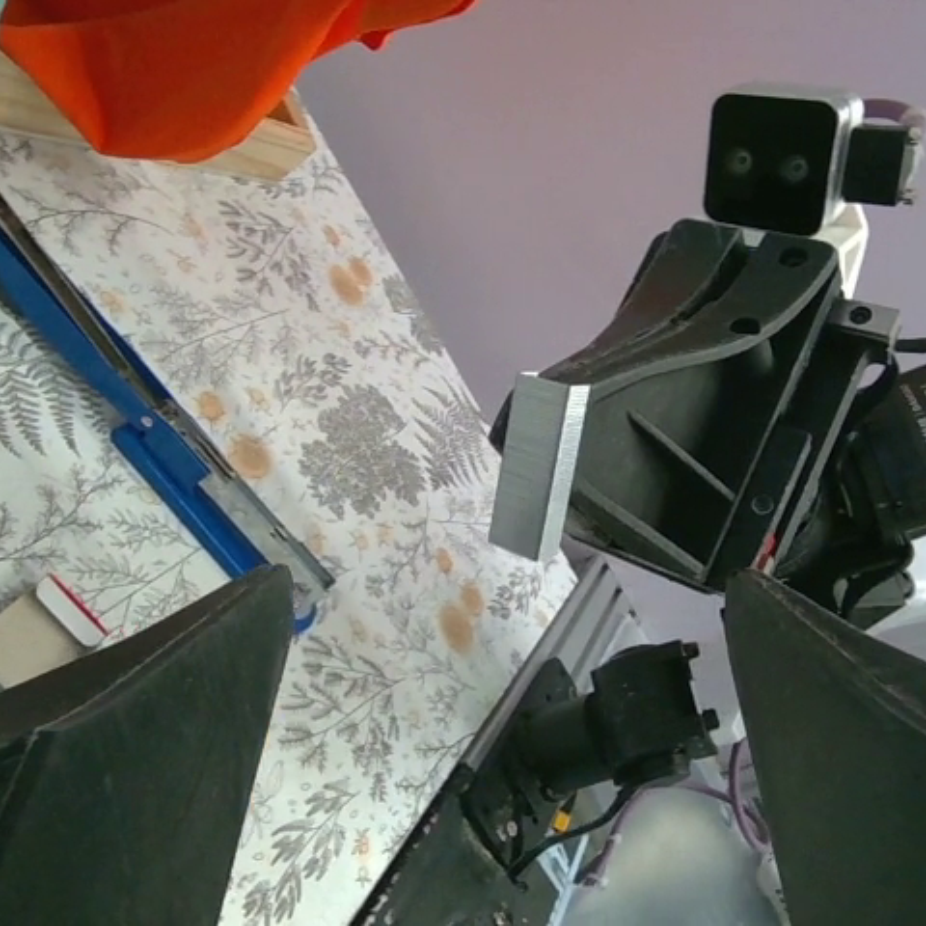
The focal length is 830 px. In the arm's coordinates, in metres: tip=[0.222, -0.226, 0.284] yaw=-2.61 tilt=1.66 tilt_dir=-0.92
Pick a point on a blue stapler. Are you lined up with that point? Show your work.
Blue stapler: at (161, 442)
Spot straight below the gripper: left of the image
Error right in the image ~ 0.016 m
Error up in the image ~ 0.239 m
Image right, in the arm's axes = (cos(yaw), sin(yaw)) = (cos(-2.61), sin(-2.61)) = (-0.862, -0.507)
Image up, in the arm's axes = (-sin(yaw), cos(yaw)) = (0.507, -0.862)
Move = error right * image right + error up * image up = 0.016 * (-0.862, -0.507) + 0.239 * (0.507, -0.862) = (0.107, -0.214) m
Target = tip + move = (0.222, -0.226) + (0.107, -0.214) = (0.329, -0.440) m
Distance to move = sqrt(0.107**2 + (-0.214)**2) = 0.239 m
Lined up (within 0.02 m)? 0.239 >= 0.02, so no
